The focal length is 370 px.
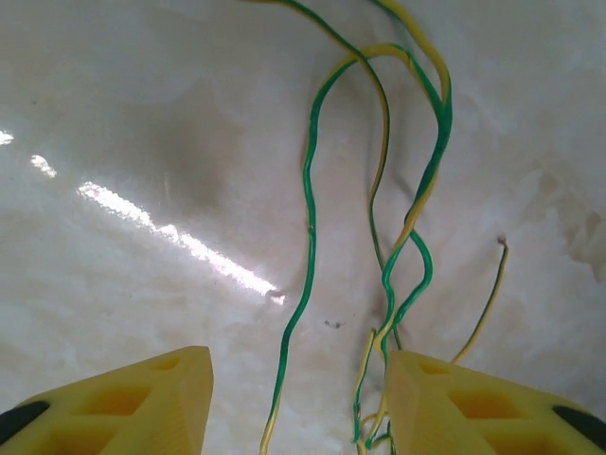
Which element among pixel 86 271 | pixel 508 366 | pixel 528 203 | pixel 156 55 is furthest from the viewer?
pixel 508 366

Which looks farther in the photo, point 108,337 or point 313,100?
point 108,337

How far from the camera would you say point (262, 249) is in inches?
5.27

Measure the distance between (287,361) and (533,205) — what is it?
0.398 ft

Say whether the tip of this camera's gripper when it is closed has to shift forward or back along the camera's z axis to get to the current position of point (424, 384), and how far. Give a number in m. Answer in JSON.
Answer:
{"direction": "back", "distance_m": 0.022}

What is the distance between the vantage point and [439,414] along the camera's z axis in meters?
0.062

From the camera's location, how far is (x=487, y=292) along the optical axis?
0.549 ft

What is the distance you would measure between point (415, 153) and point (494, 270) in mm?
72

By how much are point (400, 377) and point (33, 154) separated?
0.373 ft

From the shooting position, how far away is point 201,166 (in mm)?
115

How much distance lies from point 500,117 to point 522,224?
0.163ft

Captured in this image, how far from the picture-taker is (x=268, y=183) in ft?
0.401

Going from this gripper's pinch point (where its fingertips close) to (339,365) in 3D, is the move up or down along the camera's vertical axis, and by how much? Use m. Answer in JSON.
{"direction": "down", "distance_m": 0.028}

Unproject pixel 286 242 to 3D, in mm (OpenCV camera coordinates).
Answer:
(-4, 4, 134)

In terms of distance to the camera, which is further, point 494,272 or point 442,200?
point 494,272

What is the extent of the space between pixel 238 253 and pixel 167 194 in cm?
3.2

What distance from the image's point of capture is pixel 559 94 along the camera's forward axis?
0.418 ft

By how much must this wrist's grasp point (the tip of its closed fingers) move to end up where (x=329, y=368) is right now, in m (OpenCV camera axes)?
(0.014, 0.029, 0.077)

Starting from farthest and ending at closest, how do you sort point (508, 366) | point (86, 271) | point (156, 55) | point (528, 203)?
point (508, 366) > point (528, 203) > point (86, 271) > point (156, 55)

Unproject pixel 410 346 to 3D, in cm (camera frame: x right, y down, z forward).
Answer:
(5.4, 5.4, 17.5)

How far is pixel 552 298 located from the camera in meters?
0.179

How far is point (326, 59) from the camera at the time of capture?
10.8cm

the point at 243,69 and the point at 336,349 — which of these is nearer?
the point at 243,69

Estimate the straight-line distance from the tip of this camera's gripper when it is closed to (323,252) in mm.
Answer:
53

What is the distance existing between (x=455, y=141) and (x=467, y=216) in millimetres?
32

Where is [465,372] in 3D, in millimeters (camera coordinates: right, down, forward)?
(35, 29, 77)

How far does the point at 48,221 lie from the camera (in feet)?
0.373
